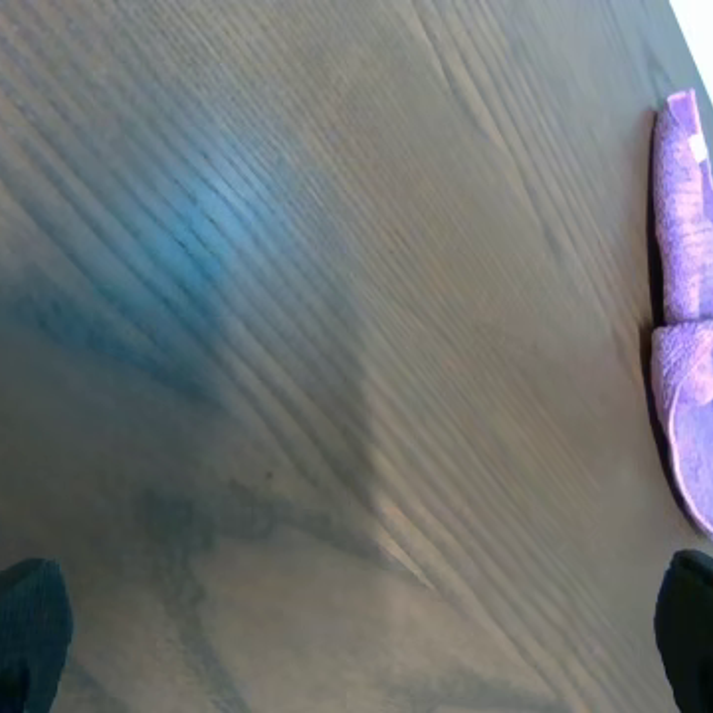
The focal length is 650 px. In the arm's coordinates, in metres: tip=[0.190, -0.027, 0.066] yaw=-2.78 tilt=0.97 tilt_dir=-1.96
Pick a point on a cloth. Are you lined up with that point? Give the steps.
Cloth: pixel (704, 436)
Going straight down, the gripper lands at: (105, 544)
Gap right in the picture ≈ 0.382 m
Gap up in the picture ≈ 0.045 m
Picture right, in the arm's axes = (cos(yaw), sin(yaw)) = (cos(-2.78), sin(-2.78)) = (-0.935, -0.354)
Picture up, in the arm's axes = (-sin(yaw), cos(yaw)) = (0.354, -0.935)
Move = gap right · picture right + gap up · picture up = 0.382 · (-0.935, -0.354) + 0.045 · (0.354, -0.935) = (-0.341, -0.177) m
Goal = tip + move = (0.190, -0.027) + (-0.341, -0.177) = (-0.151, -0.204) m
Distance to move = √((-0.341)² + (-0.177)²) = 0.384 m
Lined up (within 0.02 m)? 0.384 ≥ 0.02, so no
